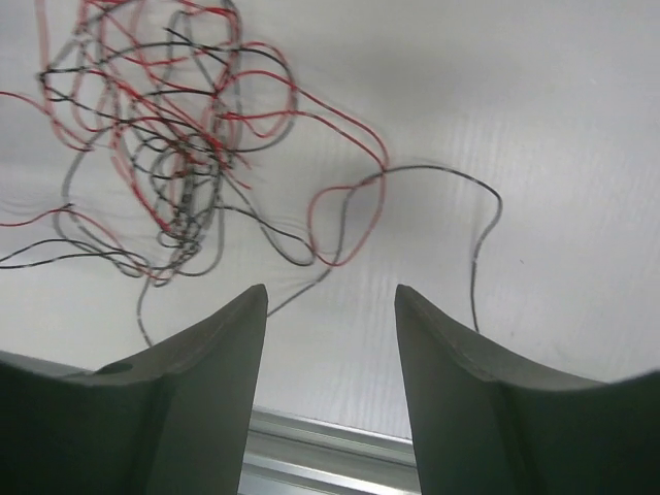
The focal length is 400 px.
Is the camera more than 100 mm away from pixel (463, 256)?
yes
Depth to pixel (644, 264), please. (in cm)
Its depth is about 21.9 cm.
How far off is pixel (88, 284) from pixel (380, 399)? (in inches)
I'd say 8.4 in.
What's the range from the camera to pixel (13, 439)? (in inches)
Its depth is about 1.5 in.
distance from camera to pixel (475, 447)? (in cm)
6.7 cm from the camera.
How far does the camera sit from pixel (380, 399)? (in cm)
26.5 cm from the camera.
